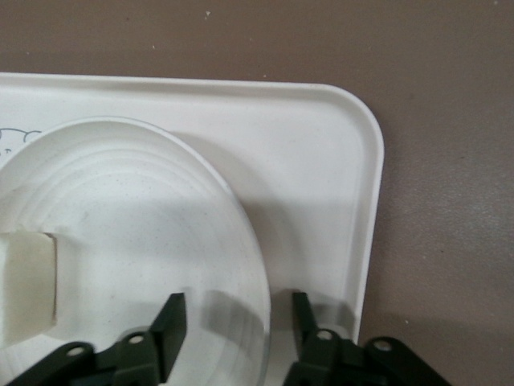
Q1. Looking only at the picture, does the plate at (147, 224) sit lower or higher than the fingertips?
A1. higher

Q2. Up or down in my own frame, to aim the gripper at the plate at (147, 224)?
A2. up

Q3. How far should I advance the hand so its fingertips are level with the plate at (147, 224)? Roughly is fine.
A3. approximately 2 cm

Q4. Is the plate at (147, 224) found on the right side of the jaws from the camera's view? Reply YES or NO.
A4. NO

